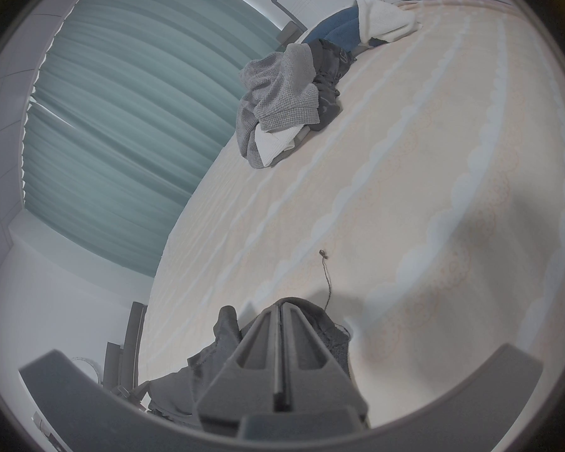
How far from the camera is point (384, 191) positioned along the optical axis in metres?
0.111

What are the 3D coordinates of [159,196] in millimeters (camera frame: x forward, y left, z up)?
(1386, 1248, 291)

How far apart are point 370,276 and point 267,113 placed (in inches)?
8.76

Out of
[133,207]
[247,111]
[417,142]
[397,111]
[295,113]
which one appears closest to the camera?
[417,142]

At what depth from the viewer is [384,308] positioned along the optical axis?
0.267 feet

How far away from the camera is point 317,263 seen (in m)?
0.130

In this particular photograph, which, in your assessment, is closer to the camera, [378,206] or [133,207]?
[378,206]

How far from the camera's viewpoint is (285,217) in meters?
0.187

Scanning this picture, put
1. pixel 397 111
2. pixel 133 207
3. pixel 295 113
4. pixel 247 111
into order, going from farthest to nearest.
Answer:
pixel 133 207
pixel 247 111
pixel 295 113
pixel 397 111

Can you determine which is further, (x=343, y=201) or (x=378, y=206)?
(x=343, y=201)

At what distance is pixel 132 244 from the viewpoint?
1.588 metres

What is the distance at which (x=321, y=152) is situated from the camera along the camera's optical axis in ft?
0.622

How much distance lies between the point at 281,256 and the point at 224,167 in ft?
1.859

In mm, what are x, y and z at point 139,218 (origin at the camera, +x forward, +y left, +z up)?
(1437, 1600, 75)

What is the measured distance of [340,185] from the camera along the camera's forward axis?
14.7 cm

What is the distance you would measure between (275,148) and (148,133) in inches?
59.81

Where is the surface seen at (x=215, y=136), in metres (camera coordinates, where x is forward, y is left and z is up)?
(1.225, 0.577, 0.769)

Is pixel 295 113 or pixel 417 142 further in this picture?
pixel 295 113

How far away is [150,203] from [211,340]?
70.75 inches

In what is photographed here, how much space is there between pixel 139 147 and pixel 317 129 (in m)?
1.654

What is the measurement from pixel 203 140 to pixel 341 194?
58.31 inches

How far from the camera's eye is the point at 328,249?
129mm

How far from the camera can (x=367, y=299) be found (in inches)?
3.59
